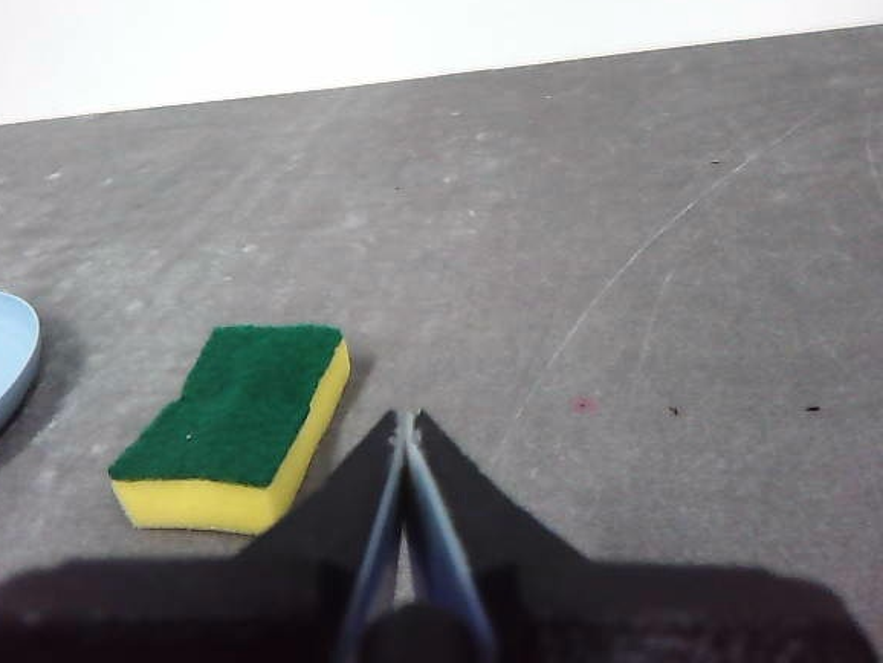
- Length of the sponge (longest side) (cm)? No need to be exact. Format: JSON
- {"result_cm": 11}
